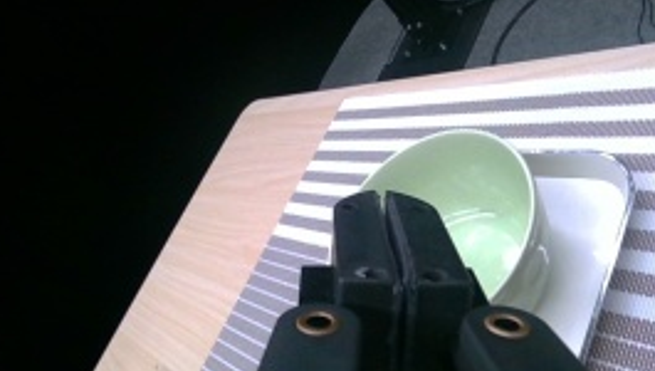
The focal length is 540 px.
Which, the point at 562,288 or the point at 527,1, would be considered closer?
the point at 562,288

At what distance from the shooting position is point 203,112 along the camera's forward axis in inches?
51.51

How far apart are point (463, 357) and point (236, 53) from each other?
136.5 centimetres

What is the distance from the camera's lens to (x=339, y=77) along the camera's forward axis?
1.71m

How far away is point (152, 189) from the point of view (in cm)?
122.5

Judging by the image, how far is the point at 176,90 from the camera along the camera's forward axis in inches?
49.45

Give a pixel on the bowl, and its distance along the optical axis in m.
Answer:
(468, 189), 0.310 m

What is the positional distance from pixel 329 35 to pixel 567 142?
1348 millimetres

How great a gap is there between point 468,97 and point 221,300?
0.28 meters

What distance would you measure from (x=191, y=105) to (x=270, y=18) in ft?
1.12

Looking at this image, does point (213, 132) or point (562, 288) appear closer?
point (562, 288)

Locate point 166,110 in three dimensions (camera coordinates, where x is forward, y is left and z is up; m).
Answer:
(1.242, 0.371, 0.174)

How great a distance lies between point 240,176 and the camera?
58.5cm

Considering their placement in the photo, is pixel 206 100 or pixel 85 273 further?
pixel 206 100

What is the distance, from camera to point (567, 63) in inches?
14.13

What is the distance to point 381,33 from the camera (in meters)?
1.72

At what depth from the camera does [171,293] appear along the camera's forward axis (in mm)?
551

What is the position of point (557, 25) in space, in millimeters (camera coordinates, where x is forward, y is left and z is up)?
(1367, -582, 404)
